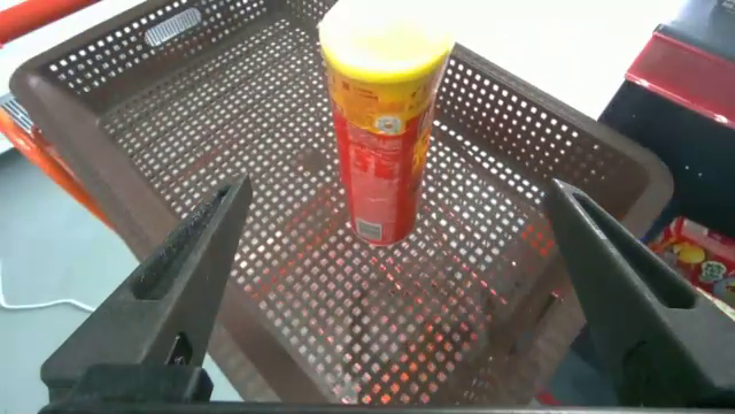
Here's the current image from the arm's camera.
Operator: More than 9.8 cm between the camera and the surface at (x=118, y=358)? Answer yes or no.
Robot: No.
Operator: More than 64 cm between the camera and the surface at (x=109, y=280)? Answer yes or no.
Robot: Yes.
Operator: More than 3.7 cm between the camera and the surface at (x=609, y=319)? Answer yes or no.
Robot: Yes.
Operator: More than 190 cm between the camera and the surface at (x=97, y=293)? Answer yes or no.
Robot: No.
